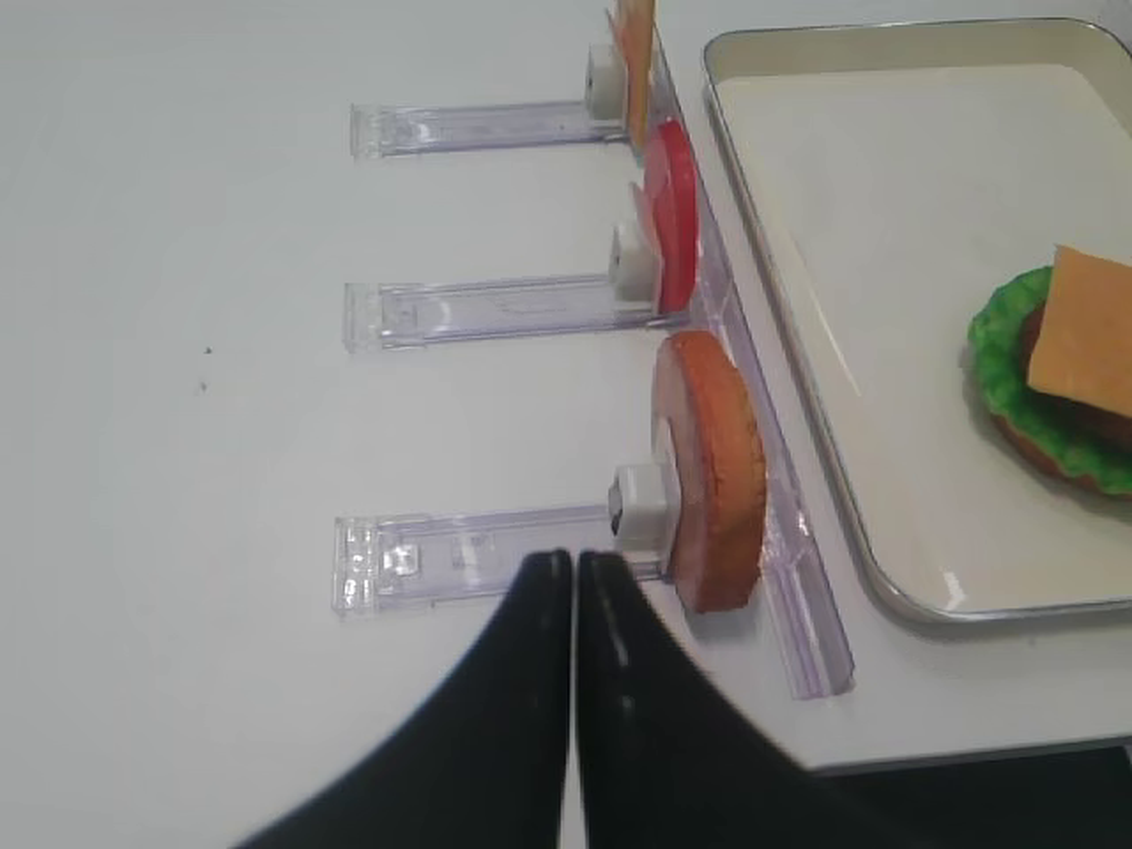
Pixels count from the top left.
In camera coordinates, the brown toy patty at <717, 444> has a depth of twenty-six centimetres.
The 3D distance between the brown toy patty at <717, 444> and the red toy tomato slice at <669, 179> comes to fifteen centimetres.
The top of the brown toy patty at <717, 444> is ten centimetres above the table.
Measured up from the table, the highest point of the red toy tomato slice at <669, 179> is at eight centimetres.
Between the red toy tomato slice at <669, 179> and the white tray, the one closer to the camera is the red toy tomato slice.
